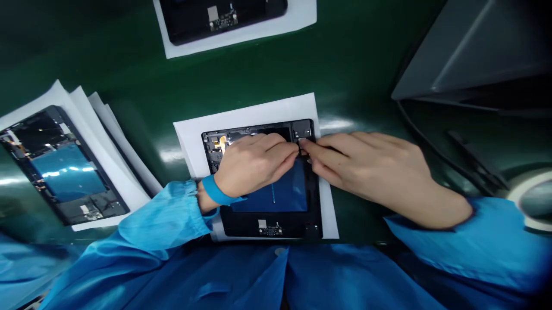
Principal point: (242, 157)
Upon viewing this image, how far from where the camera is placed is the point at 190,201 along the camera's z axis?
18.3 centimetres

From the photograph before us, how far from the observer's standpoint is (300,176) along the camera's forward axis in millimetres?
206

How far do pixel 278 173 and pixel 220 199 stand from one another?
0.287 ft

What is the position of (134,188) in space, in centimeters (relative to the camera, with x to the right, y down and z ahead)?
(-16.9, 6.5, 21.8)

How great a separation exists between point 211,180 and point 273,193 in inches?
3.95

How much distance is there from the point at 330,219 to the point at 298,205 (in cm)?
5.3

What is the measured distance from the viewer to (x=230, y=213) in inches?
9.35

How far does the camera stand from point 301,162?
0.203 meters

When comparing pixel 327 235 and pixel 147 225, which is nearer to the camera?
pixel 147 225

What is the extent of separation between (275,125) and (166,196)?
195 mm

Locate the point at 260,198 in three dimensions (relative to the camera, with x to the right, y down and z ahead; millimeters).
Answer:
(29, 87, 223)

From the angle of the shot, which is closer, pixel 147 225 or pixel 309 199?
pixel 147 225

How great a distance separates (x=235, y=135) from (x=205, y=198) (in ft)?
0.407

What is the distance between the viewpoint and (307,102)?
177mm

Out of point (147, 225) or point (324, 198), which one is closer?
point (147, 225)

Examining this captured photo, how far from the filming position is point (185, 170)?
0.244 meters

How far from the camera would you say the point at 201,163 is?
22.2 cm

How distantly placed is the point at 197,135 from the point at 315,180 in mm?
198

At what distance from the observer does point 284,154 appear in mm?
150

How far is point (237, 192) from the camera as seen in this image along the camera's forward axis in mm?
169

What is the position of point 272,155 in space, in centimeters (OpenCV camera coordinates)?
(3.1, -0.3, 14.4)
